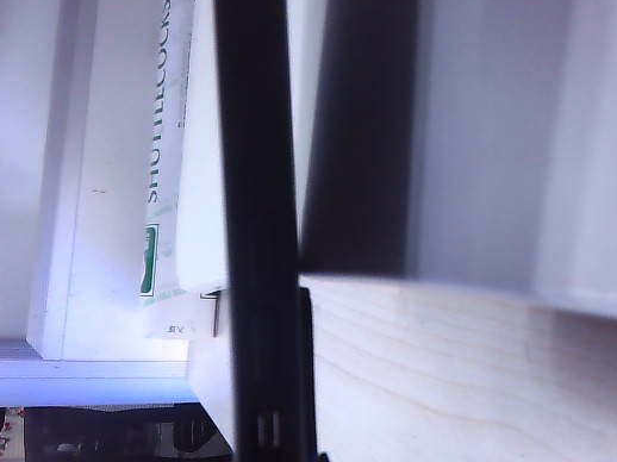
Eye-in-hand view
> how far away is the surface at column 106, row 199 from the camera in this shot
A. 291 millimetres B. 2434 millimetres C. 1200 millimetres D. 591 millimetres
D. 591 millimetres
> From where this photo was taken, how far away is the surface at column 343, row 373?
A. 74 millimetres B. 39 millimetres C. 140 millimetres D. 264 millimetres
D. 264 millimetres
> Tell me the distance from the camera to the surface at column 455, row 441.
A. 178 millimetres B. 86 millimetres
A. 178 millimetres
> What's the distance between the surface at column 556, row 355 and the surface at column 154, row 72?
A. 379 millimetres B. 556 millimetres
B. 556 millimetres
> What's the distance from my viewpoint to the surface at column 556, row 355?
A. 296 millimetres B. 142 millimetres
B. 142 millimetres
